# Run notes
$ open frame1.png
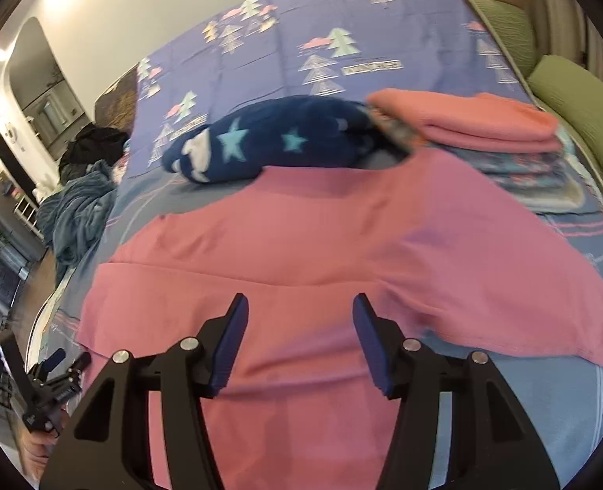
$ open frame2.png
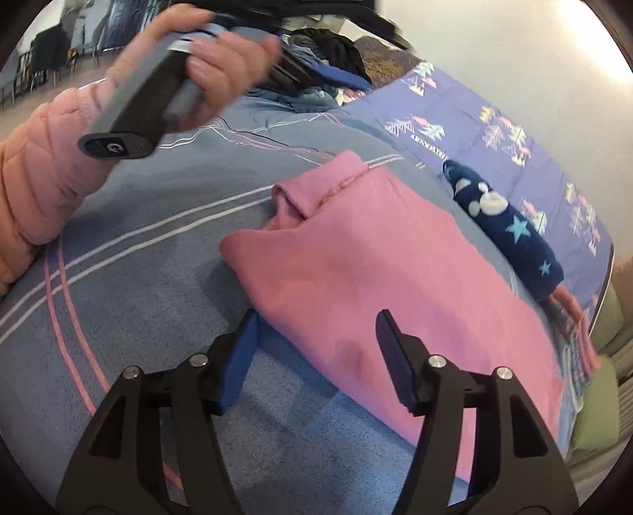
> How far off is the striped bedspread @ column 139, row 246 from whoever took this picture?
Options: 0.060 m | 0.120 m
0.120 m
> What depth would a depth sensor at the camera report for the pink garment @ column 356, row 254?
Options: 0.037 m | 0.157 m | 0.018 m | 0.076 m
0.157 m
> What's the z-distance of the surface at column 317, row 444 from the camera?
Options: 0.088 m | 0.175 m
0.088 m
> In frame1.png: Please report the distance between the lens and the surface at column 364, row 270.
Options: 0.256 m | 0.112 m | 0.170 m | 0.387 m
0.170 m
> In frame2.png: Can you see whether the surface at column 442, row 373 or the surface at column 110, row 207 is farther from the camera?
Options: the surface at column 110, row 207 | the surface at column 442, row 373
the surface at column 110, row 207
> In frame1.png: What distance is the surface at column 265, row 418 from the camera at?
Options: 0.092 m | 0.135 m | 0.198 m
0.135 m
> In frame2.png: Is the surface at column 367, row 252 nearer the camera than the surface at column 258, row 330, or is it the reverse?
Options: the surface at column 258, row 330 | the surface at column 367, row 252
the surface at column 258, row 330
